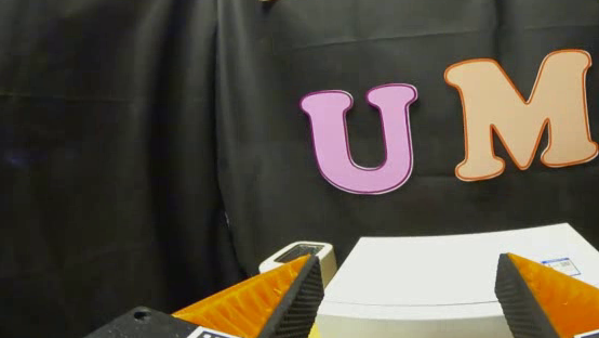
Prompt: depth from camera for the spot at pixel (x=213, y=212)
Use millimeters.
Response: 1001

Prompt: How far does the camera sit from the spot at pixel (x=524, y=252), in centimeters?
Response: 41.7

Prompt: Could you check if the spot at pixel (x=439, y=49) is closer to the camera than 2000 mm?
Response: Yes

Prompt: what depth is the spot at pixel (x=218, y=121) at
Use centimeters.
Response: 97.6

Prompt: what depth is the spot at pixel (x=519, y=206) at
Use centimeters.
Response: 64.8

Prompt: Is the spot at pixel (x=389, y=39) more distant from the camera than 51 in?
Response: No

